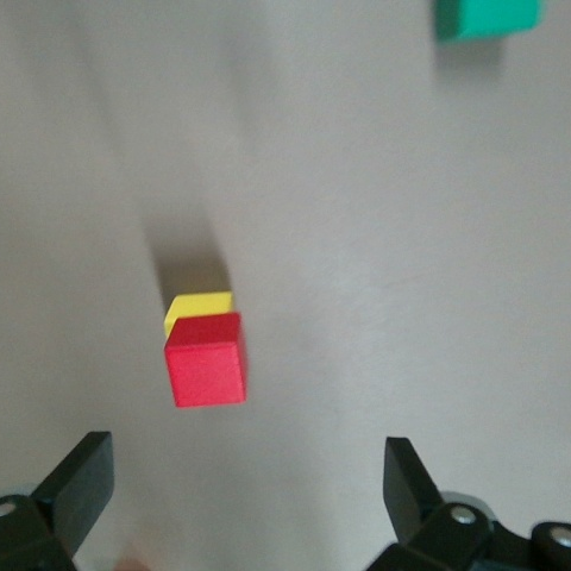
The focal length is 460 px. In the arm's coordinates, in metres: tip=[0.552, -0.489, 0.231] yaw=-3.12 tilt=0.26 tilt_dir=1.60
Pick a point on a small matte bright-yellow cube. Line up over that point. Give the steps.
Small matte bright-yellow cube: at (218, 302)
Where the gripper would land: (264, 266)
Gap right in the image ≈ -0.038 m
Gap up in the image ≈ -0.023 m
Image right, in the arm's axes = (cos(yaw), sin(yaw)) = (cos(-3.12), sin(-3.12)) = (-1.000, -0.022)
Image up, in the arm's axes = (-sin(yaw), cos(yaw)) = (0.022, -1.000)
Move = gap right · image right + gap up · image up = -0.038 · (-1.000, -0.022) + (-0.023) · (0.022, -1.000) = (0.037, 0.024) m
Target = tip + move = (0.552, -0.489) + (0.037, 0.024) = (0.589, -0.465) m
Distance to move = √(0.037² + 0.024²) = 0.044 m
Lined up already (within 0.02 m)? 0.044 ≥ 0.02, so no
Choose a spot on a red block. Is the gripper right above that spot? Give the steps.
Red block: at (205, 350)
Where the gripper would land: (264, 266)
Gap right in the image ≈ -0.038 m
Gap up in the image ≈ -0.027 m
Image right, in the arm's axes = (cos(yaw), sin(yaw)) = (cos(-3.12), sin(-3.12)) = (-1.000, -0.022)
Image up, in the arm's axes = (-sin(yaw), cos(yaw)) = (0.022, -1.000)
Move = gap right · image right + gap up · image up = -0.038 · (-1.000, -0.022) + (-0.027) · (0.022, -1.000) = (0.037, 0.028) m
Target = tip + move = (0.552, -0.489) + (0.037, 0.028) = (0.589, -0.461) m
Distance to move = √(0.037² + 0.028²) = 0.046 m
Lined up (within 0.02 m)? 0.046 ≥ 0.02, so no
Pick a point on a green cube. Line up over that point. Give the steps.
Green cube: at (460, 18)
Where the gripper would land: (264, 266)
Gap right in the image ≈ 0.130 m
Gap up in the image ≈ 0.174 m
Image right, in the arm's axes = (cos(yaw), sin(yaw)) = (cos(-3.12), sin(-3.12)) = (-1.000, -0.022)
Image up, in the arm's axes = (-sin(yaw), cos(yaw)) = (0.022, -1.000)
Move = gap right · image right + gap up · image up = 0.130 · (-1.000, -0.022) + 0.174 · (0.022, -1.000) = (-0.126, -0.177) m
Target = tip + move = (0.552, -0.489) + (-0.126, -0.177) = (0.426, -0.666) m
Distance to move = √((-0.126)² + (-0.177)²) = 0.217 m
Lined up already (within 0.02 m)? 0.217 ≥ 0.02, so no
